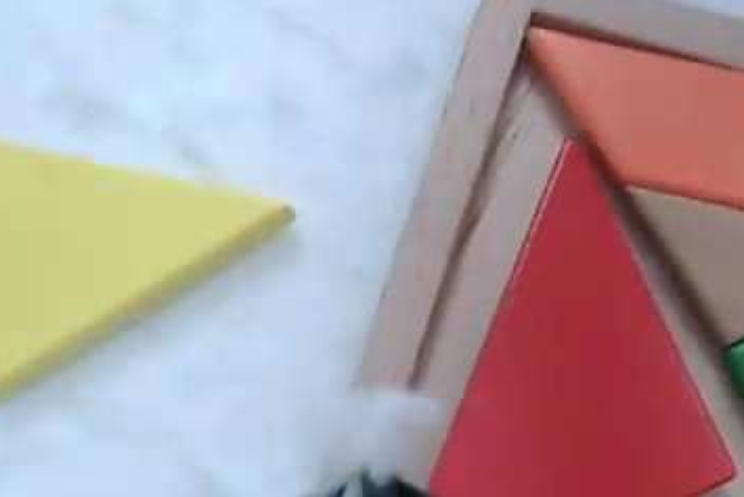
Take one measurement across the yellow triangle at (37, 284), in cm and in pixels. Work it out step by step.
Real span ≈ 4.6 cm
Opposite edges: (16, 386), (65, 157)
Span in pixels = √((65 - 16)² + (386 - 157)²) = 234 px
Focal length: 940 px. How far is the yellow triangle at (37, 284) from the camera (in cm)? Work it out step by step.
Depth = focal length · real span / span in pixels = 940 · 4.6 / 234 = 18.5 cm
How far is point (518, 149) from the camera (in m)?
0.18
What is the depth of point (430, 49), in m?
0.18
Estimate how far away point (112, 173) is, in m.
0.19
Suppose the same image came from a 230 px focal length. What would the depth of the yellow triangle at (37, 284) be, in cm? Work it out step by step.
Depth = focal length · real span / span in pixels = 230 · 4.6 / 234 = 4.5 cm
